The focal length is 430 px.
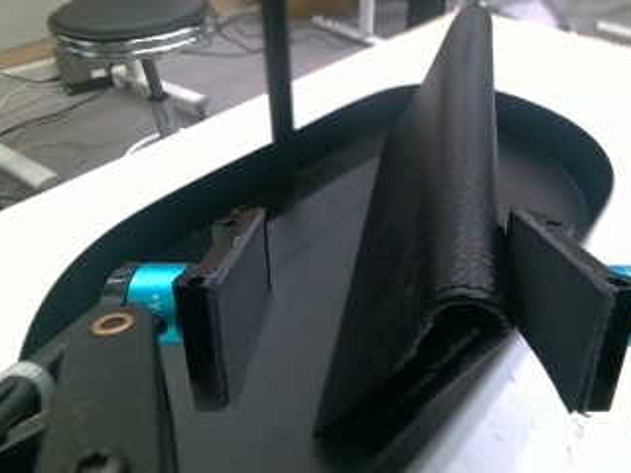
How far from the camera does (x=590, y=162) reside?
228mm

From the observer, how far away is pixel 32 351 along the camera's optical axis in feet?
0.478

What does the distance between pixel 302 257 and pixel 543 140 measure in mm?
171

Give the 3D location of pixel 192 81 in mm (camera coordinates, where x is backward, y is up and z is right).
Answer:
(-1850, 655, -516)

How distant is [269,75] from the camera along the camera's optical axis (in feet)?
0.660

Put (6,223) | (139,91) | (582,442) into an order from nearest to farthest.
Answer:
(582,442) < (6,223) < (139,91)

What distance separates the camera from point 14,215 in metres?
0.274

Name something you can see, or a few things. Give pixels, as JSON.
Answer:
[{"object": "black wallet", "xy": [434, 227]}]

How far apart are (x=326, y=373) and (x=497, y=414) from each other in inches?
2.63

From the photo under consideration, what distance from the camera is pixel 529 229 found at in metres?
0.094

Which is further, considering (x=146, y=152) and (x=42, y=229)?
(x=146, y=152)

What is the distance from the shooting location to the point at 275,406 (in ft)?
0.532

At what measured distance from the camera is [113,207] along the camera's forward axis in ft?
0.916

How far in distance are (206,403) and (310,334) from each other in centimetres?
10.3

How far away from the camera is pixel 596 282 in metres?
0.069

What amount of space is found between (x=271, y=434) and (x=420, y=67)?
350mm

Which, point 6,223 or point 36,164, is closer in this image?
point 6,223

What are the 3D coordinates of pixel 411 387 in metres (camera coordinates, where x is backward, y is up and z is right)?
(-0.112, -0.040, 0.025)
